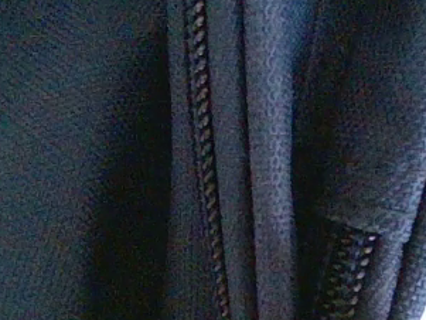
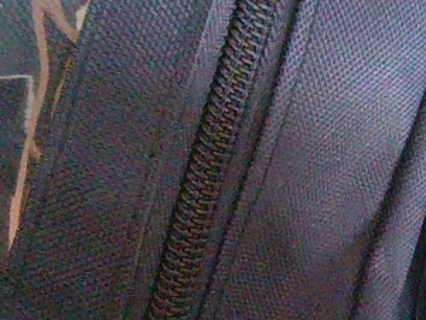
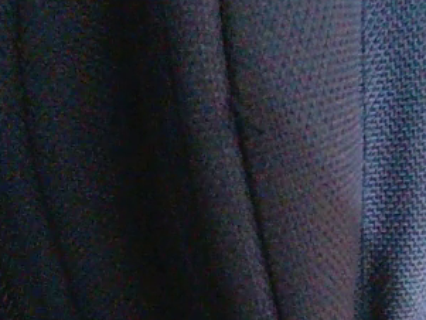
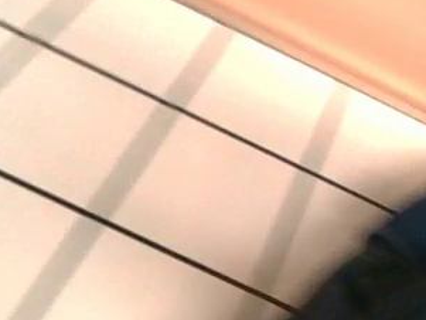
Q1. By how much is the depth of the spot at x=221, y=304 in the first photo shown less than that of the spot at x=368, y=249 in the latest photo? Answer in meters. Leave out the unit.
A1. 0.210

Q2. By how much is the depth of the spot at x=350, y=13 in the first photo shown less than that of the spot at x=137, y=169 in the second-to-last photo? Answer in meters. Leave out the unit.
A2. 0.022

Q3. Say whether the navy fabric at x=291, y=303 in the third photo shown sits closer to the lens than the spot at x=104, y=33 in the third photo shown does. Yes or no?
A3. Yes

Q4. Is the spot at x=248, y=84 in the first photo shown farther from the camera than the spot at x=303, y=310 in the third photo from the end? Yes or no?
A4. No

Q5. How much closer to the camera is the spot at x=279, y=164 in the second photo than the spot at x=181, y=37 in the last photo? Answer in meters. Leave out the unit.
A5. 0.336

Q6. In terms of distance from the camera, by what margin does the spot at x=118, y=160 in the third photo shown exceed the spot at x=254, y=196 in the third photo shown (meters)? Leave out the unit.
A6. 0.026

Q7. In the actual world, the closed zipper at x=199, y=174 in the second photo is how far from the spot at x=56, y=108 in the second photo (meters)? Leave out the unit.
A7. 0.023

